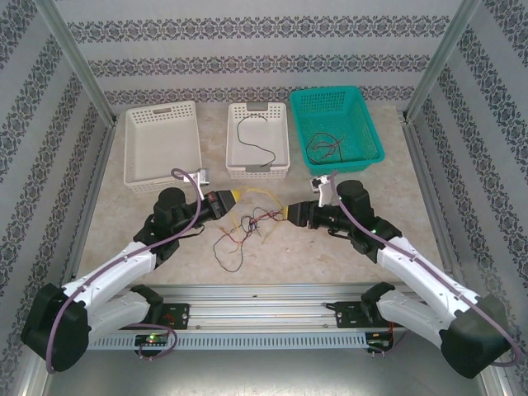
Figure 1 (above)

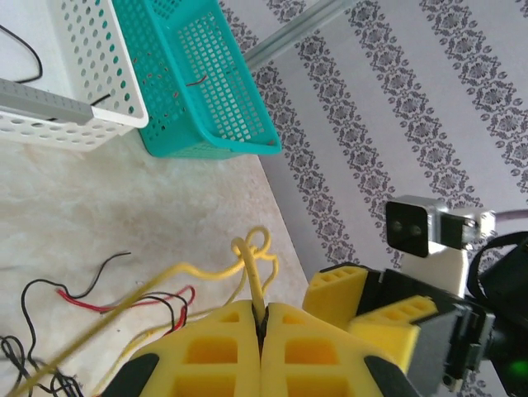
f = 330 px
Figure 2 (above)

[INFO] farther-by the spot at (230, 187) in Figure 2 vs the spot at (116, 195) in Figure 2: 9 in
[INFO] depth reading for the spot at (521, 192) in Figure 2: 24 in
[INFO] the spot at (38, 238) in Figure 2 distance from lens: 10 in
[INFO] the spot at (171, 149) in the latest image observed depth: 16 in
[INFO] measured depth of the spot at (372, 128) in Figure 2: 28 in
